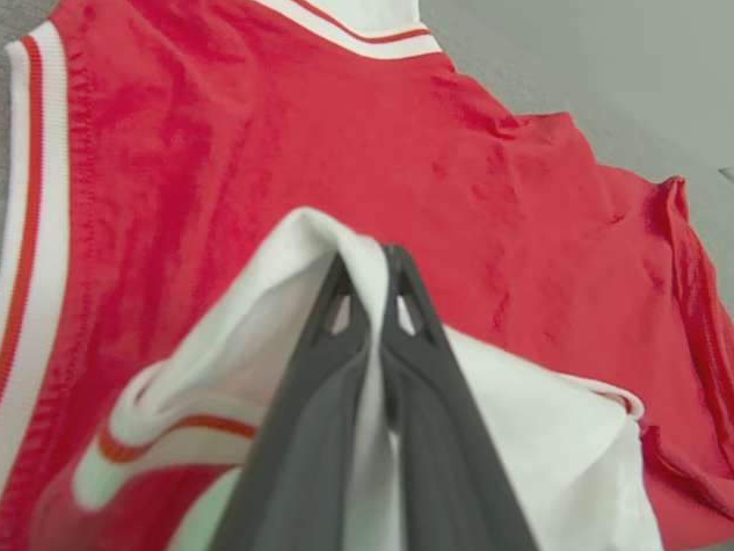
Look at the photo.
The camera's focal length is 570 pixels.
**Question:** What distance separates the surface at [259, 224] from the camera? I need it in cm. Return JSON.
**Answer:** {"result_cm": 18.6}

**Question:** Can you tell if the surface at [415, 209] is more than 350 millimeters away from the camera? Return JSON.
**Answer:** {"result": false}

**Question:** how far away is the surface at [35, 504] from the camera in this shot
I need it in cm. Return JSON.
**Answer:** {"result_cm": 13.1}

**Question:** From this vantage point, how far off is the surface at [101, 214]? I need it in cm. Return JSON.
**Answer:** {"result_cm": 15.8}

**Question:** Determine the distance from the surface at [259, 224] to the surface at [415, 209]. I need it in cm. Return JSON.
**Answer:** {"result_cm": 7.7}

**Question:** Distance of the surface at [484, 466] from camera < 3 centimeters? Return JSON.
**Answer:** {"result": false}

